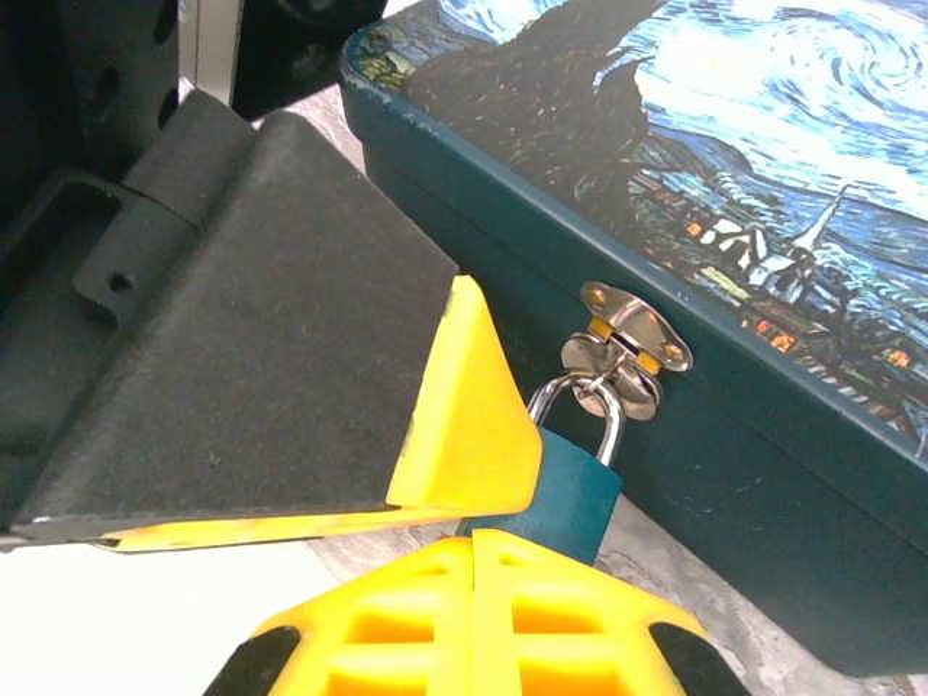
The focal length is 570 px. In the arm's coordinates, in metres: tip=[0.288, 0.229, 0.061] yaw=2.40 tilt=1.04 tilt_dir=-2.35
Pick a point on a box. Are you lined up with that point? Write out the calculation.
Box: pixel (754, 174)
Where the gripper would land, going straight down: (472, 563)
Offset right in the picture: about 0.051 m
Offset up in the picture: about 0.060 m
Picture right, in the arm's axes = (cos(yaw), sin(yaw)) = (cos(2.40), sin(2.40)) = (-0.737, 0.675)
Picture up, in the arm's axes = (-sin(yaw), cos(yaw)) = (-0.675, -0.737)
Move = offset right * picture right + offset up * picture up = 0.051 * (-0.737, 0.675) + 0.060 * (-0.675, -0.737) = (-0.078, -0.010) m
New position = tip + move = (0.288, 0.229) + (-0.078, -0.010) = (0.210, 0.219) m
Length of the move = sqrt((-0.078)^2 + (-0.010)^2) = 0.079 m
Lined up (within 0.02 m)? 0.079 >= 0.02, so no
